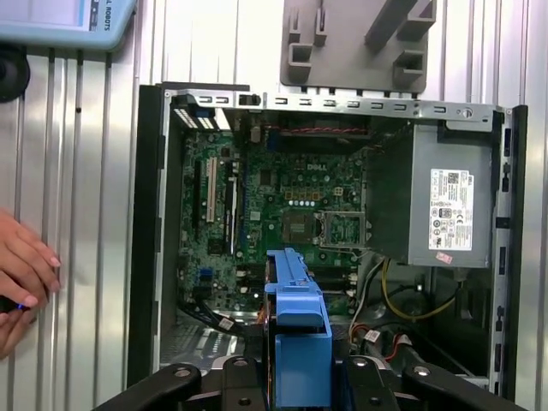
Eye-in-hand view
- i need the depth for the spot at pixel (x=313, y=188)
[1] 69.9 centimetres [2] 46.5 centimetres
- [2]
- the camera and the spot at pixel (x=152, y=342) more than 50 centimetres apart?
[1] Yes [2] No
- [2]
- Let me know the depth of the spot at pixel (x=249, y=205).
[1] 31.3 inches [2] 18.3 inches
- [2]
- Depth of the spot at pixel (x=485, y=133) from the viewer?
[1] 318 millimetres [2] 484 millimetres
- [1]
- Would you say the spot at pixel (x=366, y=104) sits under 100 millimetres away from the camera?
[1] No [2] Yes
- [1]
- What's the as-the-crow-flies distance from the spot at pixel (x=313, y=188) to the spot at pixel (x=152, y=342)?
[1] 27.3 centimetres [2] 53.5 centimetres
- [1]
